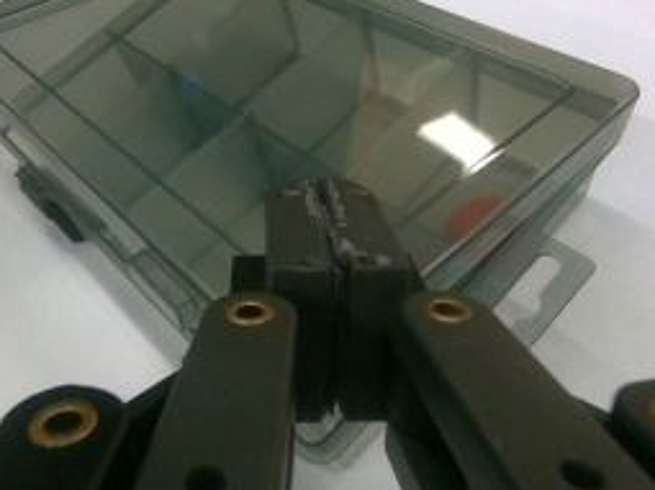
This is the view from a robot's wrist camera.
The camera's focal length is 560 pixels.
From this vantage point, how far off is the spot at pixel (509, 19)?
10.0 in
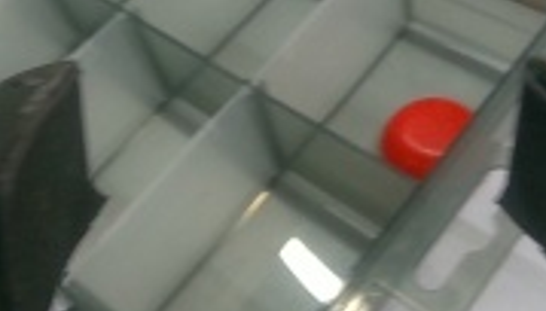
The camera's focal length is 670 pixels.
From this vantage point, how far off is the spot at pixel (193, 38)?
8.3 in
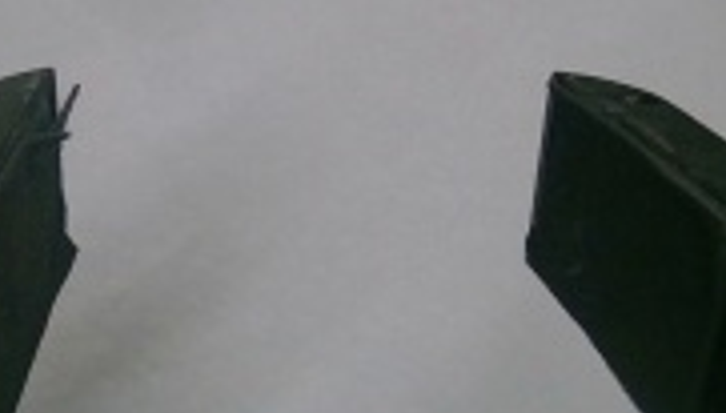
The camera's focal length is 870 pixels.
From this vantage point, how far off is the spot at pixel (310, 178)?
6.6 in
